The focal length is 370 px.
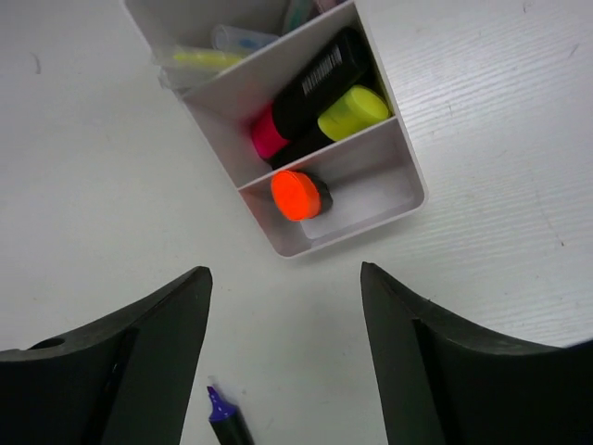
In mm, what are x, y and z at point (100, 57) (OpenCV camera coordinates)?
(-175, -149, 320)

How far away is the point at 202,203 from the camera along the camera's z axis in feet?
1.010

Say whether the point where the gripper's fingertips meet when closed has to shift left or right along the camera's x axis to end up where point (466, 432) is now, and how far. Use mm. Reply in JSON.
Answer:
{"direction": "right", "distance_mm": 34}

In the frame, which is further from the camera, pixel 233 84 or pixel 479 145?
pixel 479 145

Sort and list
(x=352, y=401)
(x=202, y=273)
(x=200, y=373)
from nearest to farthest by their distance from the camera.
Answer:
1. (x=202, y=273)
2. (x=352, y=401)
3. (x=200, y=373)

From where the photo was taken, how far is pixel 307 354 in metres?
0.297

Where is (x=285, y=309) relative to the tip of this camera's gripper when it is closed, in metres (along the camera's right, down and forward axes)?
(-0.005, 0.049, 0.149)

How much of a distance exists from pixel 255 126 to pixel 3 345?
36.6 cm

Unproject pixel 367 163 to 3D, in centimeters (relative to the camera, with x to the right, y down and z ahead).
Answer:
(4.6, -4.1, 24.5)

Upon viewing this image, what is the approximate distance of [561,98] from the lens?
0.236m

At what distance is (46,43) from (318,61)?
295 millimetres

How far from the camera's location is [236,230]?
0.302 metres

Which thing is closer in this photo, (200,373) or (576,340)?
(576,340)

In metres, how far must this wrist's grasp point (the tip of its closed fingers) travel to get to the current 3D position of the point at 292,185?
0.066

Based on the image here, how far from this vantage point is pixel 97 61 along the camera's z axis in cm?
32.2

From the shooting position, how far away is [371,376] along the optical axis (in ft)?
0.935

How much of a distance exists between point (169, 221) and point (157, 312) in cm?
23.6

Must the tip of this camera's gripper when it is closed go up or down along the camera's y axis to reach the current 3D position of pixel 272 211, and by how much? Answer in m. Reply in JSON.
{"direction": "up", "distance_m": 0.028}

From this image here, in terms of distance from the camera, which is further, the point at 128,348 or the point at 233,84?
the point at 233,84

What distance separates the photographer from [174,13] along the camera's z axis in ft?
0.579

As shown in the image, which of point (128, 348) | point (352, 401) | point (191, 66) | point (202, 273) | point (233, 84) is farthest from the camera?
point (352, 401)

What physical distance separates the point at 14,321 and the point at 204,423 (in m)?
0.228

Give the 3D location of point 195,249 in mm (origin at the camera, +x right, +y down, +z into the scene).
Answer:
(-87, 21, 313)

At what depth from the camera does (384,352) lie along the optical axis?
0.112m

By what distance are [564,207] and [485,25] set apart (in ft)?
0.435

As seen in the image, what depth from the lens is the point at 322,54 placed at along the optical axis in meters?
0.182

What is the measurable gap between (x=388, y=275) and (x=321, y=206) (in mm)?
106
